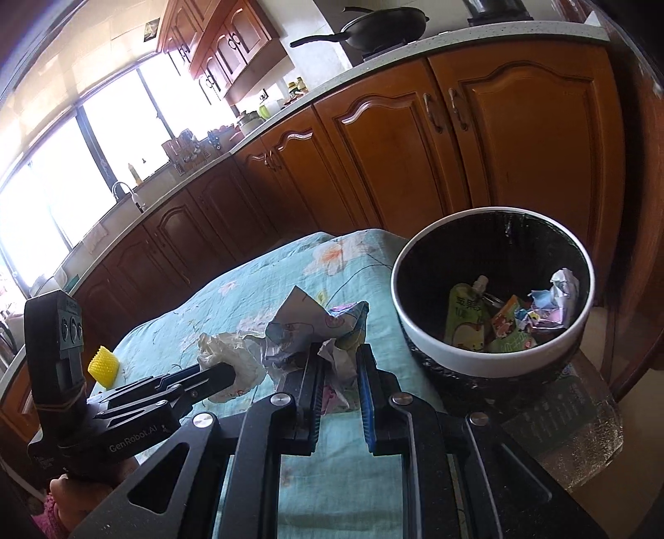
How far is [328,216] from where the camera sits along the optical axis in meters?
1.18

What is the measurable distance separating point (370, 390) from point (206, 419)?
0.184ft

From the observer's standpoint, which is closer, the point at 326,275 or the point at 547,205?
the point at 326,275

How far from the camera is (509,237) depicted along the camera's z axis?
0.25m

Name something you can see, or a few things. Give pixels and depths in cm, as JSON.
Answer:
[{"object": "printed paper ball", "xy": [320, 328], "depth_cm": 12.4}, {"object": "round white-rimmed bin", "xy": [490, 357], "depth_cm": 14.0}]

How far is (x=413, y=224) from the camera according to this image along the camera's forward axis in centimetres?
85.4

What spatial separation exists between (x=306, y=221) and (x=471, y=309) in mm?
1179

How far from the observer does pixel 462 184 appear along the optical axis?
1.982 feet

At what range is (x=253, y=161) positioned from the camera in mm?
1257

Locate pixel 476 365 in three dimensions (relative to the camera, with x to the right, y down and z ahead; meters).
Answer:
(0.095, 0.055, 0.151)

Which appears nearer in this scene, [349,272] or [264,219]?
[349,272]

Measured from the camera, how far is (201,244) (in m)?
1.42

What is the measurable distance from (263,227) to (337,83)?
117.2 cm

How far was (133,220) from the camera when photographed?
142.2cm

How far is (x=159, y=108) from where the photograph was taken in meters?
1.37

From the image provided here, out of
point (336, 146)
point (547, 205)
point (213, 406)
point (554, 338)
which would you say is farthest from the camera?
point (336, 146)

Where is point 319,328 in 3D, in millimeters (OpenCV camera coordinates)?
(-9, 21, 123)

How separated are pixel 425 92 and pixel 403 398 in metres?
0.67
